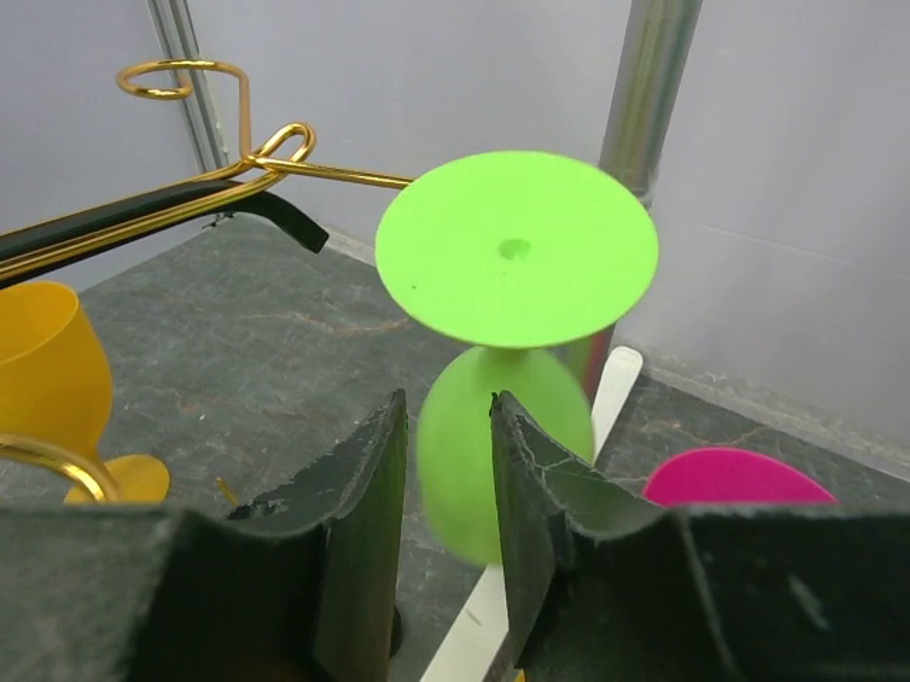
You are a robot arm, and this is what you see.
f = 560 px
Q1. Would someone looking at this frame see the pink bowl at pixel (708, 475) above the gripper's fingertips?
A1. No

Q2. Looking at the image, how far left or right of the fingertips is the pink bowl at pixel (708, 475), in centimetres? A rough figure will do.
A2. Right by 11 centimetres

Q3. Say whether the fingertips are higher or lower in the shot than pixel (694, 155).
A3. Lower

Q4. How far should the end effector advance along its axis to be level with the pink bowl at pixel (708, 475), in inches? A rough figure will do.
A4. 1 inch

